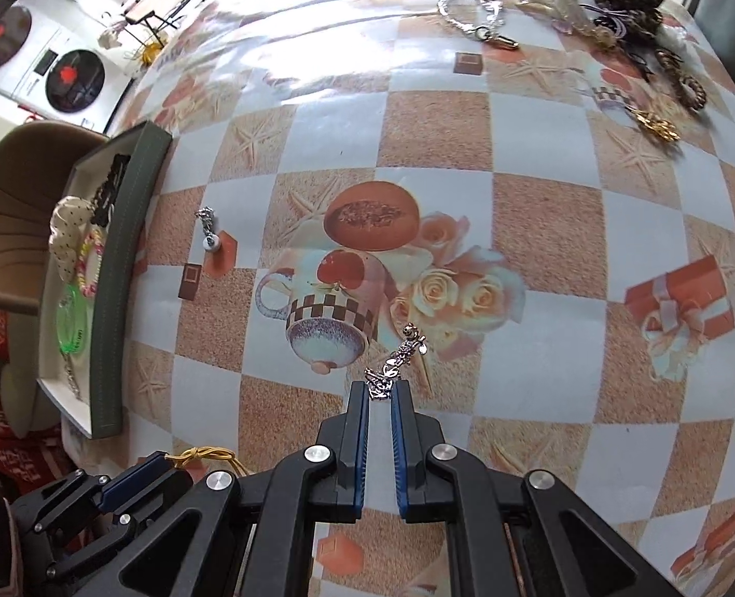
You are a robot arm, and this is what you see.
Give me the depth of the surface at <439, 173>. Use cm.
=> 16.3
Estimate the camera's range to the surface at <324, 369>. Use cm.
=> 16.4
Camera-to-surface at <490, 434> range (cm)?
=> 13.7
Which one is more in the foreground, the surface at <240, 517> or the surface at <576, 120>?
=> surface at <240, 517>
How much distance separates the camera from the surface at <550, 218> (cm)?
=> 14.4
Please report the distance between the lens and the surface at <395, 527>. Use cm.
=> 14.1
